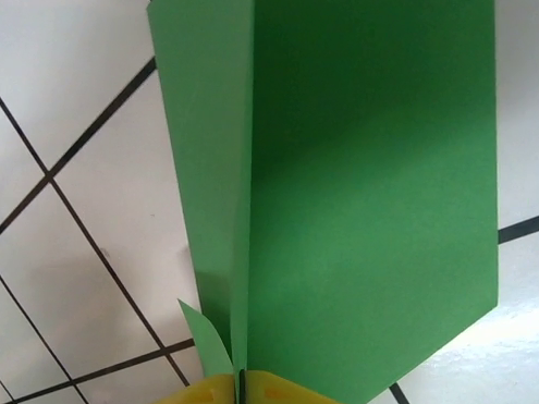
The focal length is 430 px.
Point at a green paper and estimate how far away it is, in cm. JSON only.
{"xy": [331, 107], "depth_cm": 11.9}
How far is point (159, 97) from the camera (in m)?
0.152
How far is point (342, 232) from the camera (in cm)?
13.2
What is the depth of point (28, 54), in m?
0.176
